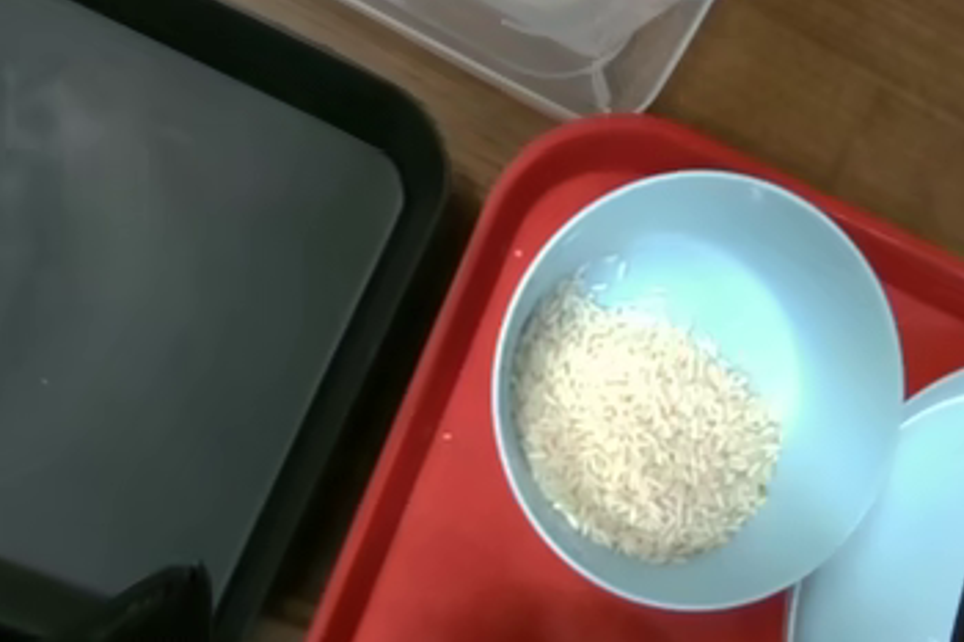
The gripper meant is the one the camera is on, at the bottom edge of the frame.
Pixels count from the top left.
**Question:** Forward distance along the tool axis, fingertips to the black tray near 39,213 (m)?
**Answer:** Estimated 0.160 m.

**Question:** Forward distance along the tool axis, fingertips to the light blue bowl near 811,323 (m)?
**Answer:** Estimated 0.178 m.

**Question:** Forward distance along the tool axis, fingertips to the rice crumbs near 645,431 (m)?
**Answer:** Estimated 0.161 m.

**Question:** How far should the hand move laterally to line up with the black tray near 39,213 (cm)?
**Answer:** 15.2 cm left to line up with the black tray near 39,213.

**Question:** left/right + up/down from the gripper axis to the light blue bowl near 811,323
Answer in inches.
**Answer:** The alignment correction needed for the light blue bowl near 811,323 in the gripper's own frame is 2.7 in right and 2.3 in down.

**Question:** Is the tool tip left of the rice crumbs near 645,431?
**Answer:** Yes

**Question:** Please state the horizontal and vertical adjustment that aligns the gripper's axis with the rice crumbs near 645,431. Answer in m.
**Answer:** The in-plane displacement from the gripper axis to the rice crumbs near 645,431 amounts to 0.018 m right and 0.088 m down.

